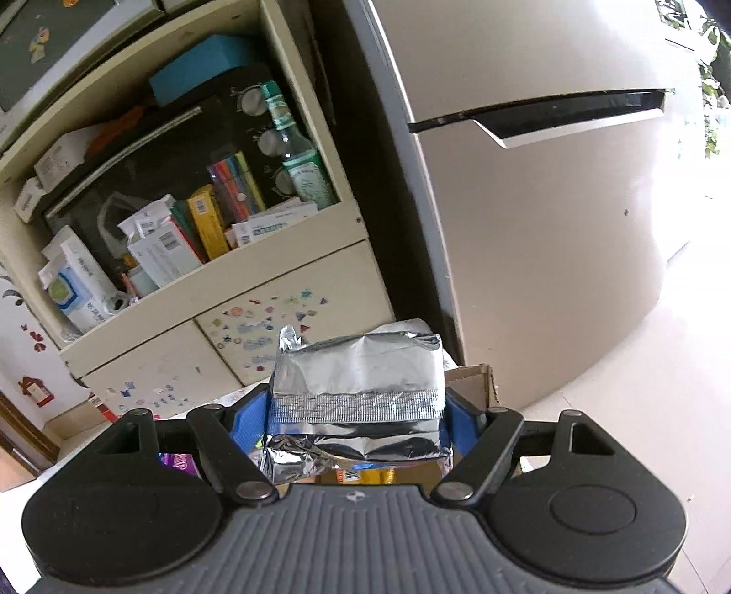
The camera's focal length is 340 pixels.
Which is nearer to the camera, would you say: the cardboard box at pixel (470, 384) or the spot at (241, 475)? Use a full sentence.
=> For the cardboard box at pixel (470, 384) versus the spot at (241, 475), closer to the camera is the spot at (241, 475).
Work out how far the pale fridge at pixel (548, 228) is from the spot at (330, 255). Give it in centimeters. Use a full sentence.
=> The pale fridge at pixel (548, 228) and the spot at (330, 255) sit about 29.9 centimeters from each other.
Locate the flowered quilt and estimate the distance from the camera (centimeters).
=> No flowered quilt in view, so I can't say.
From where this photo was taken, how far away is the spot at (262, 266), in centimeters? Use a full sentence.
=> From the lens, the spot at (262, 266) is about 43.6 centimeters away.
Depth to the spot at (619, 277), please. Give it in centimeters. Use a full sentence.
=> The depth at the spot at (619, 277) is 48.7 centimeters.
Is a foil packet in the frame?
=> Yes.
